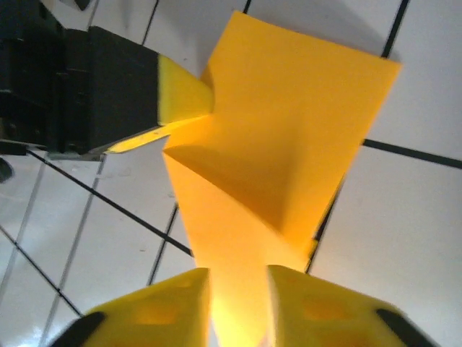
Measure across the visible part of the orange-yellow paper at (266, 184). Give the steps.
Physical span ≈ 11.1 cm
Opposite edges: (169, 138), (325, 212)
Span in pixels = √((325 − 169)² + (212 − 138)²) = 173 px
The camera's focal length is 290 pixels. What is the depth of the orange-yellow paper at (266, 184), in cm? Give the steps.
Depth = focal length × physical span / span in pixels = 290 × 11.1 / 173 = 18.6 cm
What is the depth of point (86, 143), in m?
0.139
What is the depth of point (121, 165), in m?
0.244
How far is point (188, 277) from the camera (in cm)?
8.1
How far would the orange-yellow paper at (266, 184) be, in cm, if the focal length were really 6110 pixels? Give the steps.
Depth = focal length × physical span / span in pixels = 6110 × 11.1 / 173 = 392.0 cm
